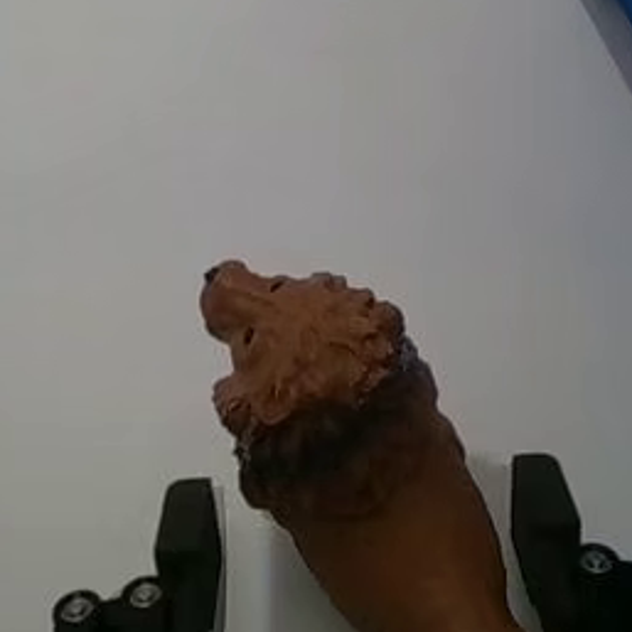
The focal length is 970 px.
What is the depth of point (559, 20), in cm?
22.9
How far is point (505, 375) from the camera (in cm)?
19.6
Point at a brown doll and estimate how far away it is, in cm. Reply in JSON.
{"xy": [347, 453], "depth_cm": 12.9}
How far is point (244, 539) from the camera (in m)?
0.186
